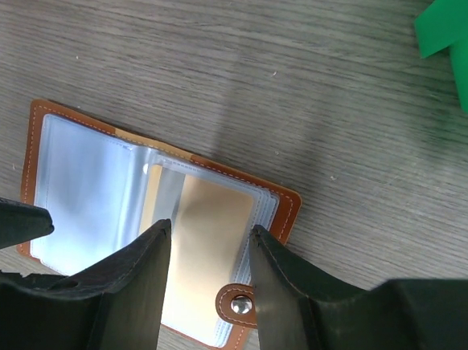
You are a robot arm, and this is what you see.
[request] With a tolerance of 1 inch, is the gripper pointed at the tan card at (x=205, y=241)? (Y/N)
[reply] Y
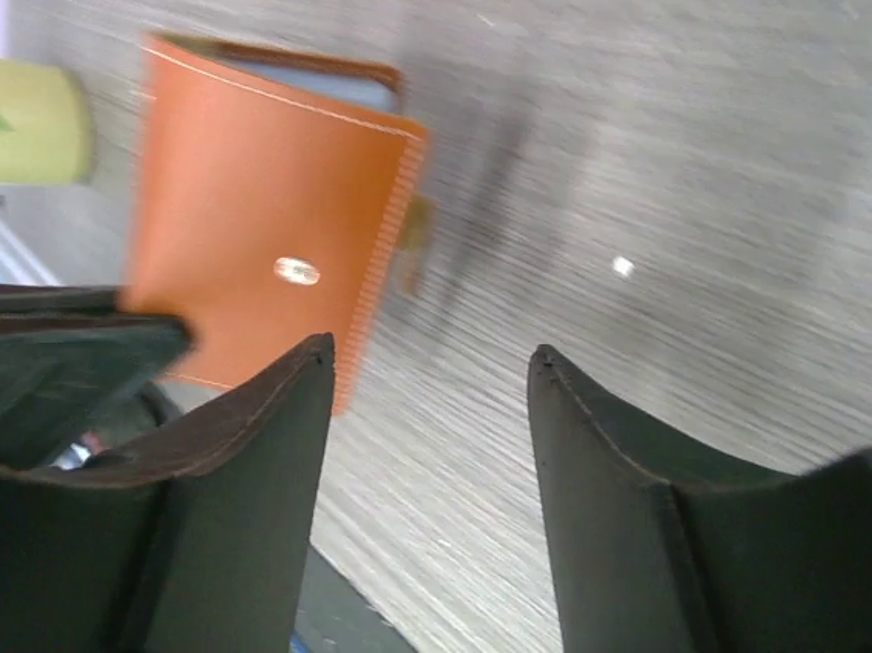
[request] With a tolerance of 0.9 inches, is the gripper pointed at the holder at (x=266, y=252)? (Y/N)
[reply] N
